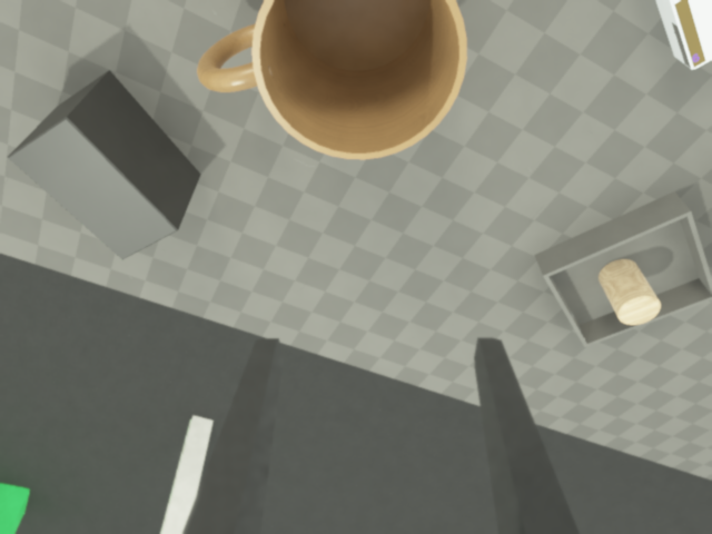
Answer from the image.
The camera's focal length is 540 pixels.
farther object (the cylinder at column 629, row 292 | the mug at column 348, row 70): the cylinder
Euclidean distance the cylinder at column 629, row 292 to the tray at column 652, row 254: 1.8 in
true distance the point at column 18, row 134 to the mug at column 348, row 70: 8.6 in
less depth (the tray at column 652, row 254 vs the box at column 110, row 167): the box
measured depth of the point at column 674, row 6: 10.9 in
